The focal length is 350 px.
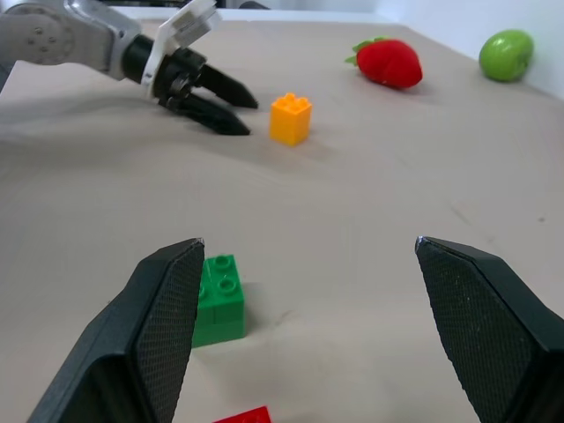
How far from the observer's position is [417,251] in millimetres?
105

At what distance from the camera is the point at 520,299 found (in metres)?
0.066

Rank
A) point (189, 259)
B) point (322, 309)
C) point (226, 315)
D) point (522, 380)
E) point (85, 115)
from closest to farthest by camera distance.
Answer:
1. point (522, 380)
2. point (189, 259)
3. point (226, 315)
4. point (322, 309)
5. point (85, 115)

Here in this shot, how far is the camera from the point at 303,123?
1.162 ft

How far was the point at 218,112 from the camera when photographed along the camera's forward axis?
0.354 metres

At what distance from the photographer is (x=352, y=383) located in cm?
17.7

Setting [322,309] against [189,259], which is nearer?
[189,259]

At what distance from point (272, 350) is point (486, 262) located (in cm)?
13.8

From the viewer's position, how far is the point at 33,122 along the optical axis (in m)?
0.340

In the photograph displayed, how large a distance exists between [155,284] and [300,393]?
0.131 m

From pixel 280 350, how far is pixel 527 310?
14.4 cm

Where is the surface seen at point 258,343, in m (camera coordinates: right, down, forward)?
(-0.010, 0.072, 0.191)

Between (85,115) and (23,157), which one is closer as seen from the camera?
(23,157)

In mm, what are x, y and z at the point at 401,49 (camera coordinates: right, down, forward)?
(178, -234, 499)

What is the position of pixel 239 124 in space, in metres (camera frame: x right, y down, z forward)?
(-0.039, -0.089, 0.357)

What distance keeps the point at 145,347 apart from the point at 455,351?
69 mm

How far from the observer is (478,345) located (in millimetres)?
73

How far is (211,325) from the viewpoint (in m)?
0.176

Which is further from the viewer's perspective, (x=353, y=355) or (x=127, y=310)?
(x=353, y=355)

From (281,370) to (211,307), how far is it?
5.2 centimetres

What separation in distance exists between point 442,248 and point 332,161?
0.857ft

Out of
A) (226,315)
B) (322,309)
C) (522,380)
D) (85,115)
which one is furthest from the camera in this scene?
(85,115)

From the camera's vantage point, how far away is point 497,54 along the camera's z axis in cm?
59.4
